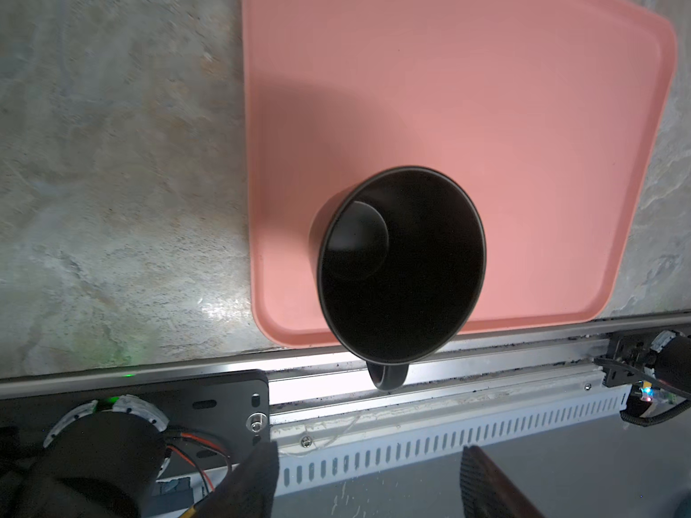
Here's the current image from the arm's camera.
lateral offset of the black mug from the gripper fingers?
right by 23 mm

In the gripper's frame of reference, is the black mug up or down from the jaws' axis, and how much?
up by 15 mm

